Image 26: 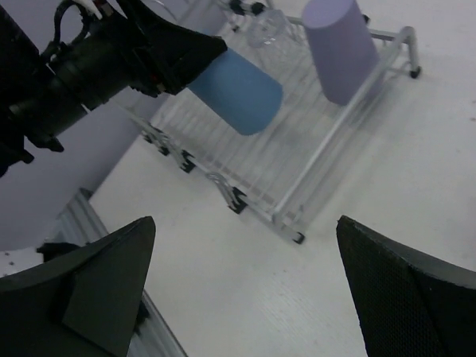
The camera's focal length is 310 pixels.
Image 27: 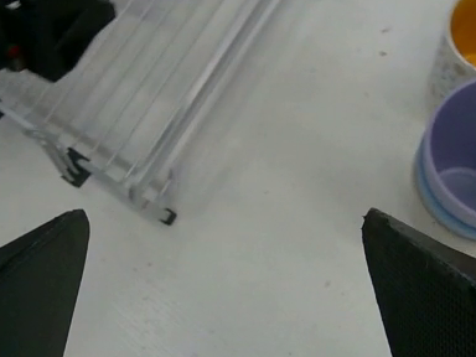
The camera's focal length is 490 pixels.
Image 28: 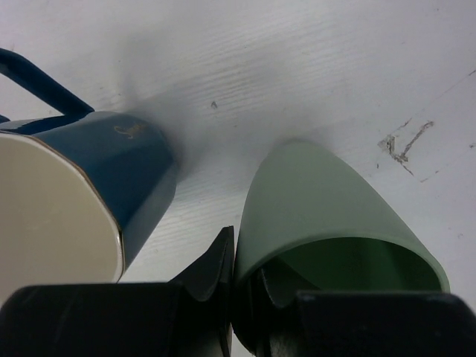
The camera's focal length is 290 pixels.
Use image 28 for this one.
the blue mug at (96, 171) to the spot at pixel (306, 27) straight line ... 14 cm
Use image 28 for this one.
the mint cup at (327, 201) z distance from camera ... 10 cm
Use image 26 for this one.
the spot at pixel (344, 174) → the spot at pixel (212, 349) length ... 31 cm
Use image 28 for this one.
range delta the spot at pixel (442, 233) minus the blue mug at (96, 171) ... 11 cm
